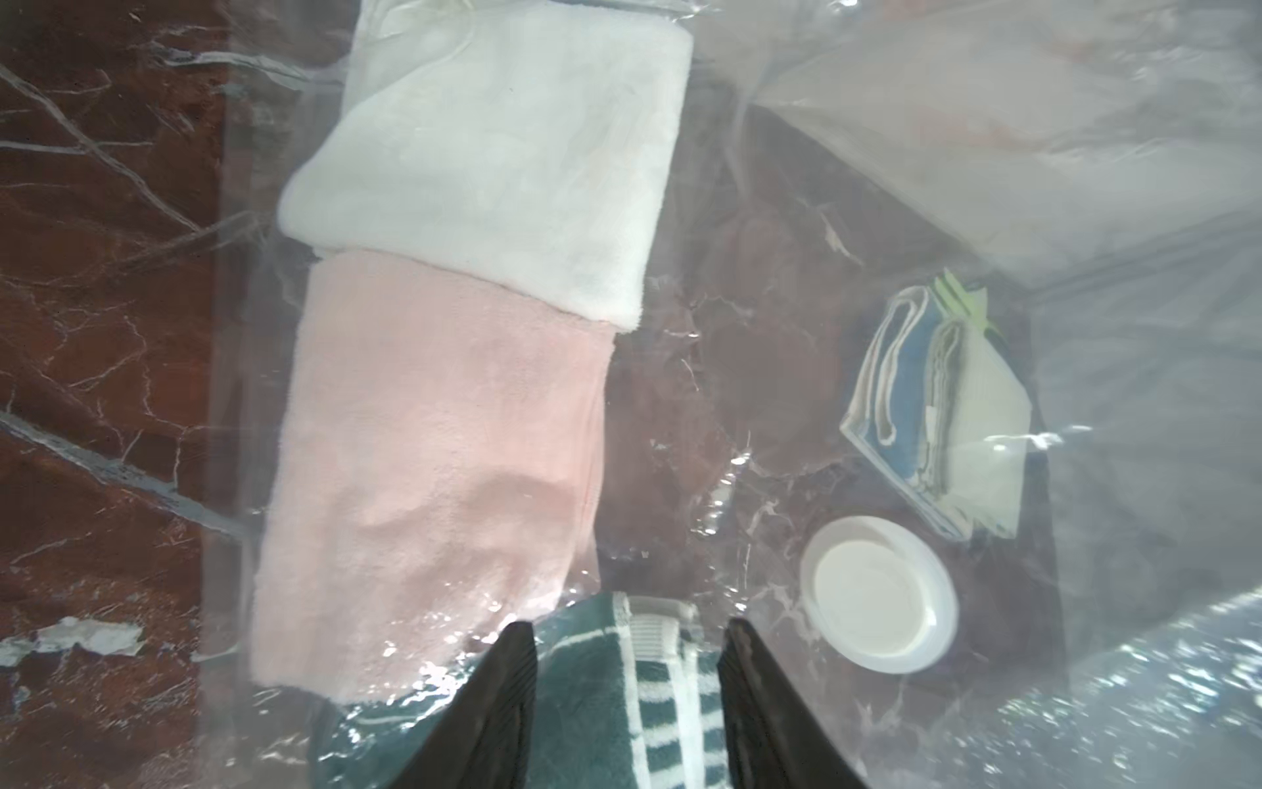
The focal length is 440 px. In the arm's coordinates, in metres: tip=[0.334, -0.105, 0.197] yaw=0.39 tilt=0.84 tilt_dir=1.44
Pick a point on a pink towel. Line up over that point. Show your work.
Pink towel: pixel (436, 444)
Going straight down, the gripper lands at: (473, 555)
Error right in the image ≈ -0.031 m
Error up in the image ≈ 0.051 m
Image right, in the arm's axes = (cos(yaw), sin(yaw)) = (cos(0.39), sin(0.39)) = (0.925, 0.380)
Image up, in the arm's axes = (-sin(yaw), cos(yaw)) = (-0.380, 0.925)
Move = error right × image right + error up × image up = -0.031 × (0.925, 0.380) + 0.051 × (-0.380, 0.925) = (-0.048, 0.035) m
Target = tip + move = (0.334, -0.105) + (-0.048, 0.035) = (0.286, -0.070) m
Distance to move = √((-0.048)² + 0.035²) = 0.059 m
Lined up before moving (within 0.02 m)? 0.059 ≥ 0.02, so no
